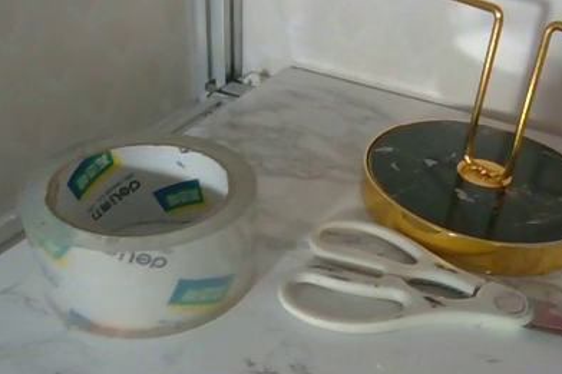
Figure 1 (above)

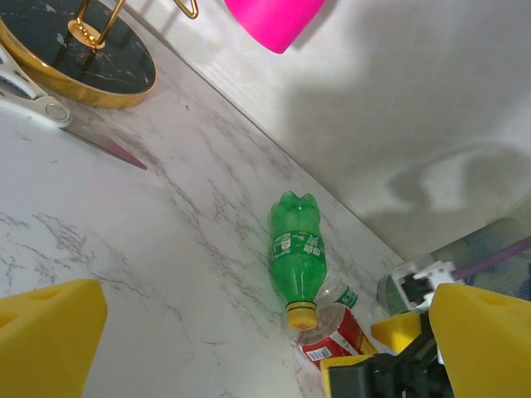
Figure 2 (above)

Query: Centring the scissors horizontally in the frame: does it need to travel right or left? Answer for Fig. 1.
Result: left
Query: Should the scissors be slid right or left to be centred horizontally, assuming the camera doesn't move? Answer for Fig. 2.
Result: right
